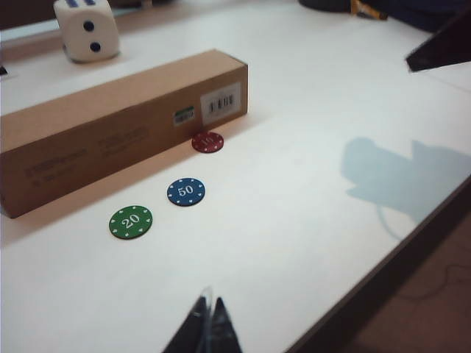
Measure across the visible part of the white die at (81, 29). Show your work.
Physical size ≈ 8.2 cm
Edges: (62, 35), (114, 20)
Size in the image = √((114 − 62)² + (35 − 20)²) = 54 px
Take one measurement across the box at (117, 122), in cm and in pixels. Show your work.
Physical size ≈ 9.1 cm
Edges: (100, 84), (136, 163)
Size in the image = √((136 − 100)² + (163 − 84)²) = 87 px
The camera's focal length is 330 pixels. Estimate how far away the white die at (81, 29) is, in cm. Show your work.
Depth = focal length × physical size ÷ size in the image = 330 × 8.2 ÷ 54 = 50.1 cm
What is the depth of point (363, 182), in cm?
35.3
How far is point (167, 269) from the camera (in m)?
0.274
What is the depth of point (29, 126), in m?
0.305
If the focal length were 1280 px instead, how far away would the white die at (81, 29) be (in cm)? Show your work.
Depth = focal length × physical size ÷ size in the image = 1280 × 8.2 ÷ 54 = 194.4 cm
